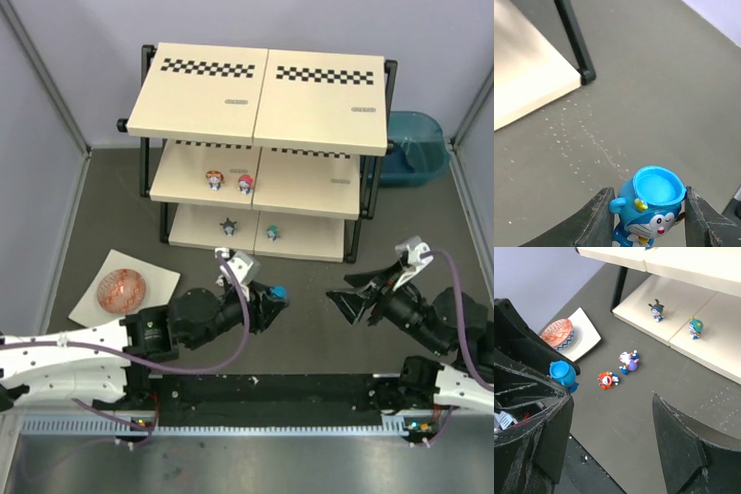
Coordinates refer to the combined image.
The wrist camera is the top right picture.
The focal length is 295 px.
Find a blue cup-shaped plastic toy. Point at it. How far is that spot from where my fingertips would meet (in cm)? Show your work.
Where the fingertips would meet: pixel (648, 195), depth ≈ 14.9 cm
Blue cup-shaped plastic toy: pixel (648, 211), depth ≈ 12.1 cm
Ahead = object depth - fingertip depth = 12.1 - 14.9 = -2.8 cm
Right of the fingertips ≈ 0.0 cm
Down from the fingertips ≈ 0.3 cm
Straight-line distance = sqrt(ahead^2 + right^2 + down^2) = sqrt((-2.8)^2 + 0.0^2 + 0.3^2) = 2.8 cm
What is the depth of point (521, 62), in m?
0.407
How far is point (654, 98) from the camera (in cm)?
49.0
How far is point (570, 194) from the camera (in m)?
0.373
